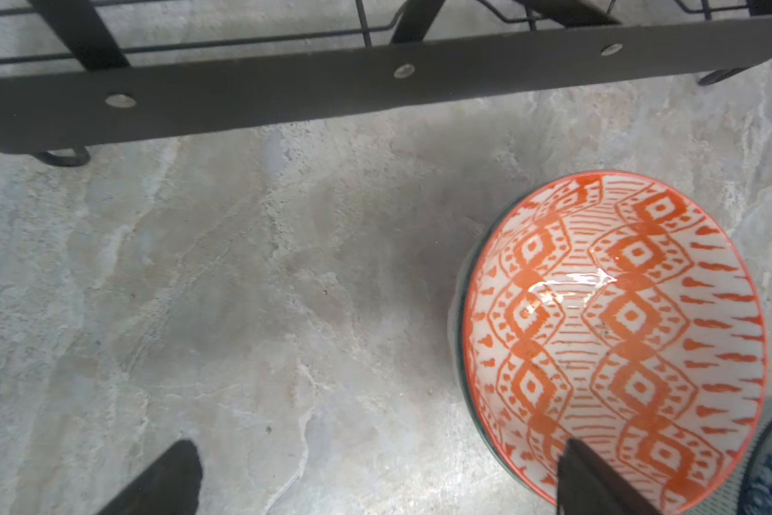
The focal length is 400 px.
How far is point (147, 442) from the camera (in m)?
0.162
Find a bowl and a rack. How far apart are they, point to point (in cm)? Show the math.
Bowl: at (606, 331), depth ≈ 18.7 cm
Rack: at (324, 31), depth ≈ 20.0 cm
Gap in the image plane ≈ 19.4 cm
Depth gap = 20.0 - 18.7 = 1.3 cm
Straight-line distance = √(gap in the image plane² + depth gap²) = √(19.4² + 1.3²) = 19.4 cm
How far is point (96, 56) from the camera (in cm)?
10.7
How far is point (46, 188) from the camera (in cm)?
16.4
